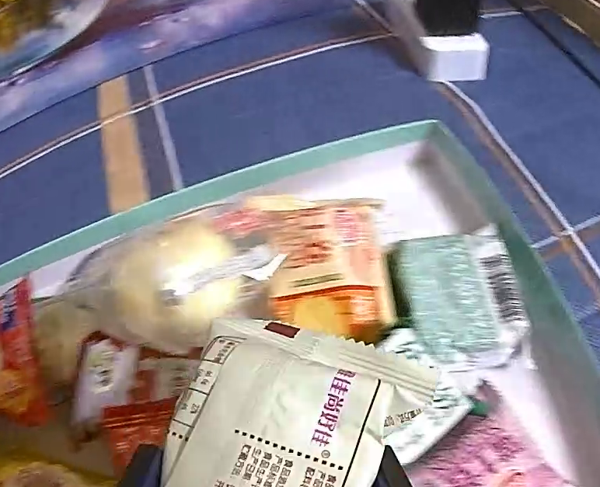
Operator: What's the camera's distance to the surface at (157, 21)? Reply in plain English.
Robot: The camera is separated from the surface at (157, 21) by 367 mm.
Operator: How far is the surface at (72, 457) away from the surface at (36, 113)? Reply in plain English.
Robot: The vector from the surface at (72, 457) to the surface at (36, 113) has a length of 331 mm.
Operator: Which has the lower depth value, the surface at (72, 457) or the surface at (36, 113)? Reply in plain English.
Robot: The surface at (72, 457) and the surface at (36, 113) differ in depth, and the closer of them is the surface at (72, 457).
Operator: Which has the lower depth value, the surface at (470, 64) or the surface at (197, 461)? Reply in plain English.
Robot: Of the surface at (470, 64) and the surface at (197, 461), the lower depth value goes to the surface at (197, 461).
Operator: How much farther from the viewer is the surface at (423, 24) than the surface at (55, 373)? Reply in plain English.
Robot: From the camera, the surface at (423, 24) is more distant than the surface at (55, 373) by 133 mm.
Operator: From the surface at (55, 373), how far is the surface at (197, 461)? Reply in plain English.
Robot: The actual distance between the surface at (55, 373) and the surface at (197, 461) is close to 126 mm.
